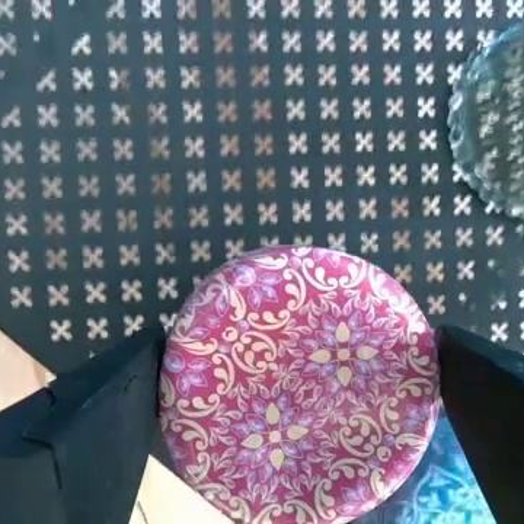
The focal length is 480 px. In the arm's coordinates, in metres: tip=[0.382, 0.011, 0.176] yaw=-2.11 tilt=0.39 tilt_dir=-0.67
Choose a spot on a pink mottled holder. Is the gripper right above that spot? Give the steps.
Pink mottled holder: at (297, 382)
Going straight down, the gripper lands at: (308, 346)
Offset right in the image ≈ -0.004 m
Offset up in the image ≈ -0.005 m
Image right, in the arm's axes = (cos(yaw), sin(yaw)) = (cos(-2.11), sin(-2.11)) = (-0.513, -0.858)
Image up, in the arm's axes = (-sin(yaw), cos(yaw)) = (0.858, -0.513)
Move = offset right × image right + offset up × image up = -0.004 × (-0.513, -0.858) + (-0.005) × (0.858, -0.513) = (-0.002, 0.006) m
Target = tip + move = (0.382, 0.011) + (-0.002, 0.006) = (0.380, 0.017) m
Distance to move = √((-0.002)² + 0.006²) = 0.006 m
Lined up (within 0.02 m)? 0.006 < 0.02, so yes
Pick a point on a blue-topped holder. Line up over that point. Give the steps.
Blue-topped holder: at (451, 473)
Going straight down, the gripper lands at: (308, 346)
Offset right in the image ≈ 0.039 m
Offset up in the image ≈ -0.034 m
Image right, in the arm's axes = (cos(yaw), sin(yaw)) = (cos(-2.11), sin(-2.11)) = (-0.513, -0.858)
Image up, in the arm's axes = (-sin(yaw), cos(yaw)) = (0.858, -0.513)
Move = offset right × image right + offset up × image up = 0.039 × (-0.513, -0.858) + (-0.034) × (0.858, -0.513) = (-0.049, -0.016) m
Target = tip + move = (0.382, 0.011) + (-0.049, -0.016) = (0.333, -0.005) m
Distance to move = √((-0.049)² + (-0.016)²) = 0.052 m
Lined up to begin with (within 0.02 m)? 0.052 ≥ 0.02, so no
